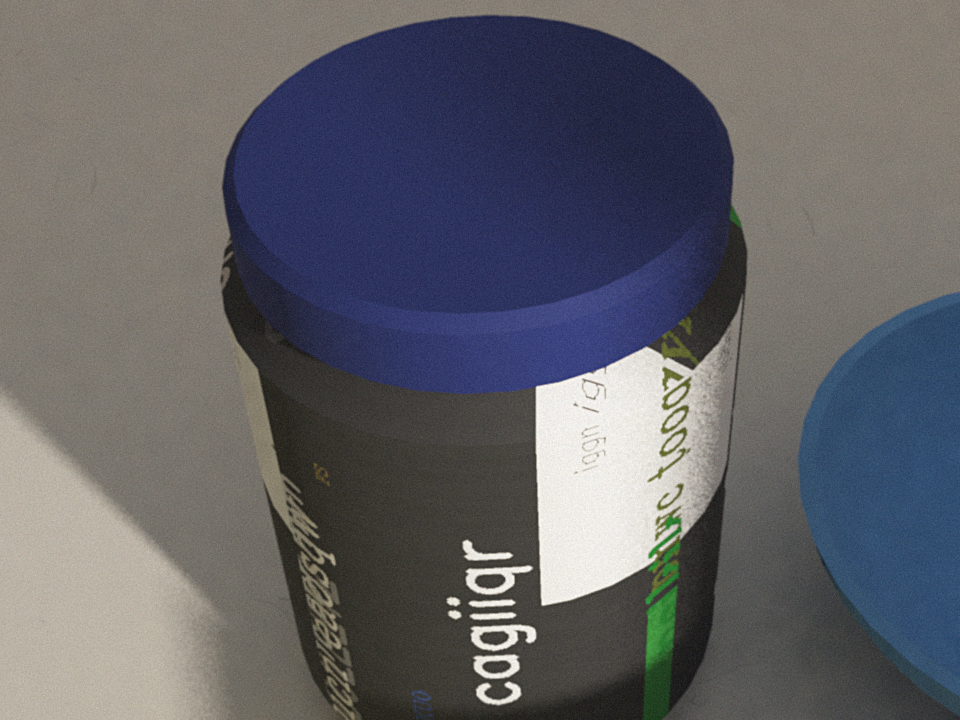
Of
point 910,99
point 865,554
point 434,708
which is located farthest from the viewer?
point 910,99

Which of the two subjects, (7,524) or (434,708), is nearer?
(434,708)

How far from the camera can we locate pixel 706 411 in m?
0.229

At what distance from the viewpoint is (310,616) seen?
0.265 meters

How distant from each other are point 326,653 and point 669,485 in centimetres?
7.5

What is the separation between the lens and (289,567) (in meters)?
0.263

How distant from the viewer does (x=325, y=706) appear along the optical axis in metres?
0.292

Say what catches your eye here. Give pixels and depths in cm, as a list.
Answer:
- jar [490,366]: 20.3 cm

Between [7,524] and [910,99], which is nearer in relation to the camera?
[7,524]

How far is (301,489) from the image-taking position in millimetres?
234

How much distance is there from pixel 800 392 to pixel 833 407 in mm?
47

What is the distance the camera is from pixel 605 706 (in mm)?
262

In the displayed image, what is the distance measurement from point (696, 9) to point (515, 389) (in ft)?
0.922

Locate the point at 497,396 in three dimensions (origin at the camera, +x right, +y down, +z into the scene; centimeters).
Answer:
(0.2, 0.5, 20.9)

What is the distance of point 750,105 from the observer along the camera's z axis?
0.422m

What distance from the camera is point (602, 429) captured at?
21.2 cm

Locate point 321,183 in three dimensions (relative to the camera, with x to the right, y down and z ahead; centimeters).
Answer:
(-2.3, -2.5, 22.0)
